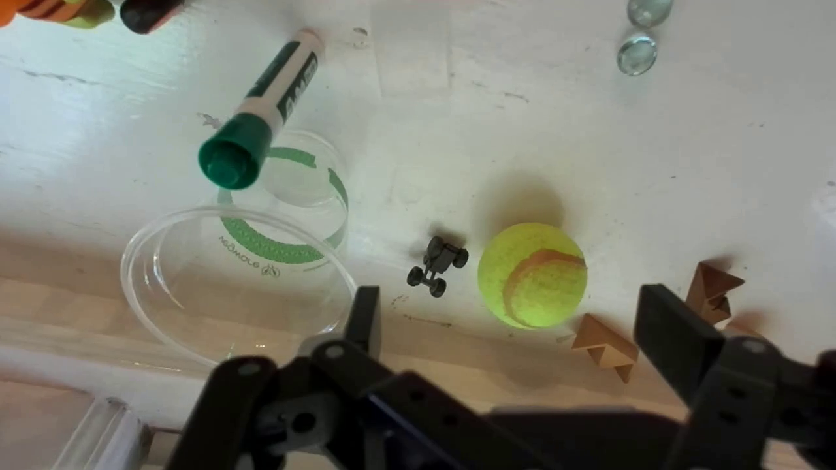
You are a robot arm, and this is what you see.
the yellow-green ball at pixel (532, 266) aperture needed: 60 mm
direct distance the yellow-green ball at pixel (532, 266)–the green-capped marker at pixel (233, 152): 167 mm
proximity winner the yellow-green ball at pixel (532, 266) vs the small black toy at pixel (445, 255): The yellow-green ball
